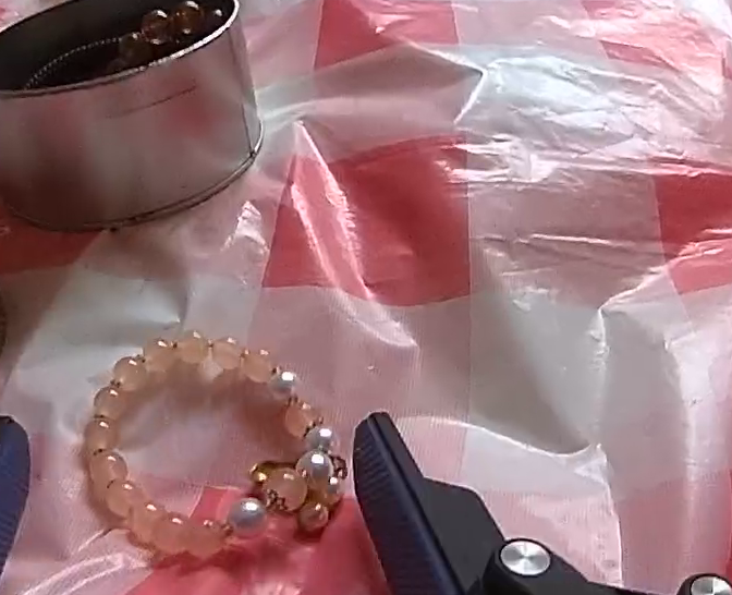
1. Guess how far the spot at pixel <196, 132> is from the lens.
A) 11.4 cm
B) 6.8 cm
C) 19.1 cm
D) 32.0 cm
C
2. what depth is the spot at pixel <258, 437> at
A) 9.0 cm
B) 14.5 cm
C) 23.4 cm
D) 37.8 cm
B
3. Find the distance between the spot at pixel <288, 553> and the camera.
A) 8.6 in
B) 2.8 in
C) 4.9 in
C
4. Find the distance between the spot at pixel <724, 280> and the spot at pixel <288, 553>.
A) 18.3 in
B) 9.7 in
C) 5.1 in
C
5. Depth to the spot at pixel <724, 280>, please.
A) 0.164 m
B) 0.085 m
A
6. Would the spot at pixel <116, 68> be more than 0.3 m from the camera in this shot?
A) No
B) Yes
A
